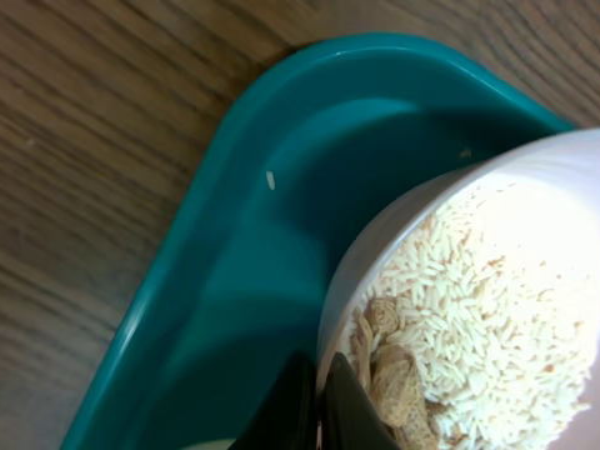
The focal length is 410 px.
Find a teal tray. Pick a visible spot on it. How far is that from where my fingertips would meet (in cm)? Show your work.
Where the fingertips would meet: pixel (313, 370), depth ≈ 9.5 cm
Teal tray: pixel (375, 111), depth ≈ 11.4 cm
Ahead = object depth − fingertip depth = 11.4 − 9.5 = 1.9 cm
Right of the fingertips ≈ 1.7 cm
Down from the fingertips ≈ -6.6 cm
Distance = √(ahead² + right² + down²) = √(1.9² + 1.7² + (-6.6)²) = 7.1 cm
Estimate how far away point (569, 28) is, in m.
0.12
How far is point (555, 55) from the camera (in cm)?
12.5
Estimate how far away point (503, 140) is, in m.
0.12
